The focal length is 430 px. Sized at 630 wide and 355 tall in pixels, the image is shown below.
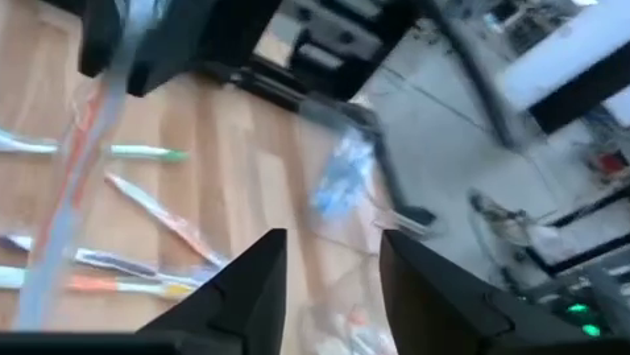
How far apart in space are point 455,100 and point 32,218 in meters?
4.776

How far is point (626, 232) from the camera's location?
3.051 metres

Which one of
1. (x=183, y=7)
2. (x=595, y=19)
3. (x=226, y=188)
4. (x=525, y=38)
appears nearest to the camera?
(x=183, y=7)

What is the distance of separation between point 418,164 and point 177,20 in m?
3.181

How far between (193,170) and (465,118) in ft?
15.044

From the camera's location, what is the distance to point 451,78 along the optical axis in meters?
5.138

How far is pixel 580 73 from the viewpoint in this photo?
18.431 ft

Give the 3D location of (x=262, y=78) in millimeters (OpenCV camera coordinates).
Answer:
(-77, -146, 628)

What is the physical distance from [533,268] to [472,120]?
6.213 feet

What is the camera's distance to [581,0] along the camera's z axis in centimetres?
522.0

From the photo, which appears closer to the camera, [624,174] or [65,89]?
[65,89]

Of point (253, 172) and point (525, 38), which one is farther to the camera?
point (525, 38)

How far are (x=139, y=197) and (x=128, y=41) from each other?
12.40 inches

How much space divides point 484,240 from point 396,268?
133.74 inches

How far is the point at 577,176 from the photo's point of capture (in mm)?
5447

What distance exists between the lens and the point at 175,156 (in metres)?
0.451

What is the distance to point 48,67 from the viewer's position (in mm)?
400

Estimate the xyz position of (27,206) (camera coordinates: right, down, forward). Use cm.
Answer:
(-22.3, 2.3, 31.9)

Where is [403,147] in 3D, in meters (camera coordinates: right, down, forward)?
(0.648, -0.223, 3.177)

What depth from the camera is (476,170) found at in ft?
12.981

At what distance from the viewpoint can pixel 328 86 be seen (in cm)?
20.9

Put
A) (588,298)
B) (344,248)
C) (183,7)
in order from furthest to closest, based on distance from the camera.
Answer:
1. (588,298)
2. (344,248)
3. (183,7)

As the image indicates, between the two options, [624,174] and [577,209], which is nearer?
[624,174]
